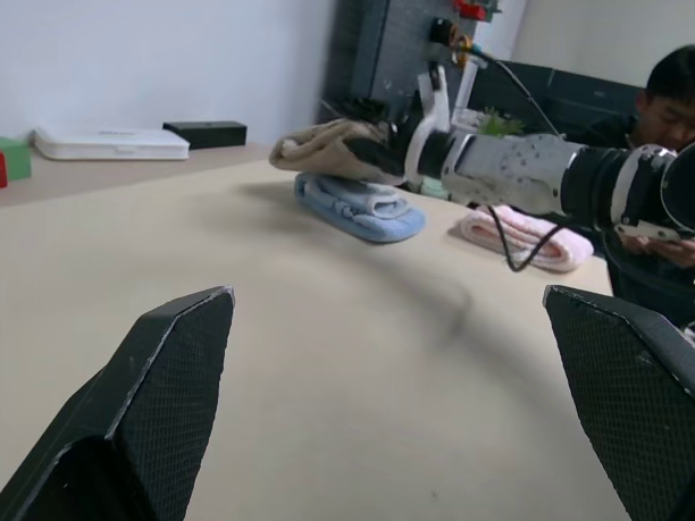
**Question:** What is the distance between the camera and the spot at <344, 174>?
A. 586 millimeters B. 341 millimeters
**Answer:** A

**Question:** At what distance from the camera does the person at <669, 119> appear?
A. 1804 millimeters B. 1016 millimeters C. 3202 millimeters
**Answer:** B

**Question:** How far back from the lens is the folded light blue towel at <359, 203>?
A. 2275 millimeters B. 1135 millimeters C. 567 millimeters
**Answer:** C

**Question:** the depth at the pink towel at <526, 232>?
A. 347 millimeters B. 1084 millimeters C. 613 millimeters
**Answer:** C

